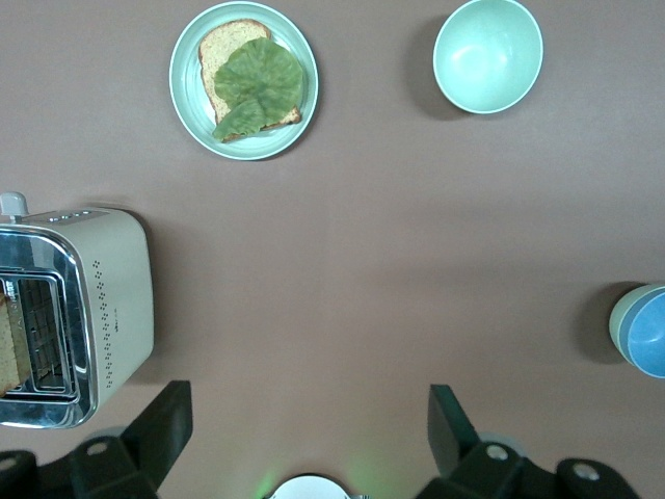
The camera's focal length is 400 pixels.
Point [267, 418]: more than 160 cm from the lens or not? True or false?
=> False.
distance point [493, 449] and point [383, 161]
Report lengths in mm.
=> Approximately 505 mm.
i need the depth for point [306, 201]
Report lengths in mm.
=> Approximately 593 mm.
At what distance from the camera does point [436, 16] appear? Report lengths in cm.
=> Approximately 53.3 cm.
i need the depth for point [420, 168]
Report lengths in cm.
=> Approximately 57.9 cm.
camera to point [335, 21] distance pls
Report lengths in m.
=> Approximately 0.537 m.
